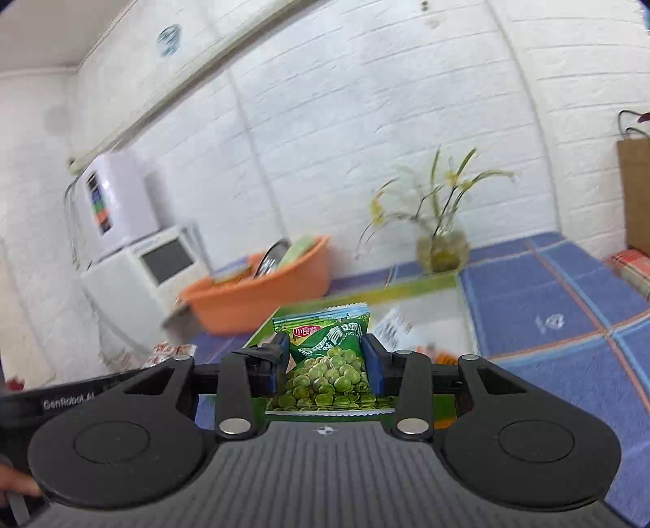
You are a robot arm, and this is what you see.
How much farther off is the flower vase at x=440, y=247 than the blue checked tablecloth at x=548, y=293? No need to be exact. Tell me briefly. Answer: About 19 cm further away.
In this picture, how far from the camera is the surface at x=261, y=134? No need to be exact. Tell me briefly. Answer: Approximately 69 cm.
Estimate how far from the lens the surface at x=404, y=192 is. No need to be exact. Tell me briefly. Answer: Maybe 62 cm.
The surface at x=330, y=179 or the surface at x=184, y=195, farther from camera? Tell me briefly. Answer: It's the surface at x=184, y=195.
